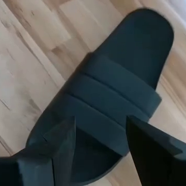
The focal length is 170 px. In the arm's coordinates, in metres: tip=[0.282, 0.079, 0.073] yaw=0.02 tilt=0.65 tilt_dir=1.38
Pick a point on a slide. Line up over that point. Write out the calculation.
Slide: at (125, 77)
Where the gripper would land: (85, 128)
Error right in the picture ≈ 0.042 m
Error up in the picture ≈ 0.056 m
Picture right, in the arm's axes = (cos(yaw), sin(yaw)) = (cos(0.02), sin(0.02)) = (1.000, 0.020)
Picture up, in the arm's axes = (-sin(yaw), cos(yaw)) = (-0.020, 1.000)
Move = error right · picture right + error up · picture up = 0.042 · (1.000, 0.020) + 0.056 · (-0.020, 1.000) = (0.041, 0.057) m
Target = tip + move = (0.282, 0.079) + (0.041, 0.057) = (0.323, 0.136) m
Length of the move = √(0.041² + 0.057²) = 0.070 m
Lined up before moving (within 0.02 m)? 0.070 ≥ 0.02, so no
